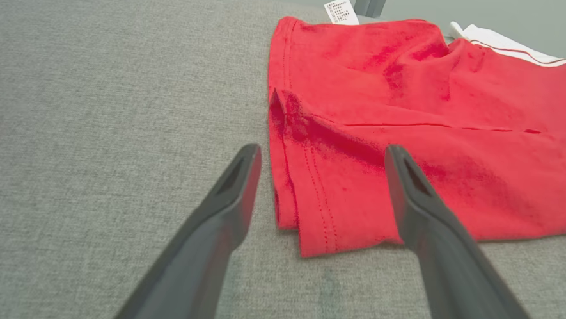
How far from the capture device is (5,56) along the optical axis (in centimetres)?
21.0

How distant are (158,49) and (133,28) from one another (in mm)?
35

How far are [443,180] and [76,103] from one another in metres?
0.224

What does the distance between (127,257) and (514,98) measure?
30.5 centimetres

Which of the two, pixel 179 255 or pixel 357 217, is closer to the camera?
pixel 179 255

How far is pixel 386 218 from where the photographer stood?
0.165 m

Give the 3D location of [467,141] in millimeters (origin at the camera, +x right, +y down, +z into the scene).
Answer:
(122, -12, 197)

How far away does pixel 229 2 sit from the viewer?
303 mm

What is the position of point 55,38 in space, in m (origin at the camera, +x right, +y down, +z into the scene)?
(-0.161, -0.086, 0.227)

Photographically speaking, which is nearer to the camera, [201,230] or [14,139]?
[201,230]

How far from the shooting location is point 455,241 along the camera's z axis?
7.1 centimetres

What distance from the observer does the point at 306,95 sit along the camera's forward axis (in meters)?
0.220

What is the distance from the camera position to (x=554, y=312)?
0.155 m

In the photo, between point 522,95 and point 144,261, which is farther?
point 522,95

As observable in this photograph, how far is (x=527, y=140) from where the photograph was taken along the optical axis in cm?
21.1

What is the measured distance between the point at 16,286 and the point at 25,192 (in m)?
0.045

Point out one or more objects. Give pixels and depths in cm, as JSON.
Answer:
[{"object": "hem stitching", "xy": [315, 186], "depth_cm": 17.0}]

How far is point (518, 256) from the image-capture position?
0.560 feet
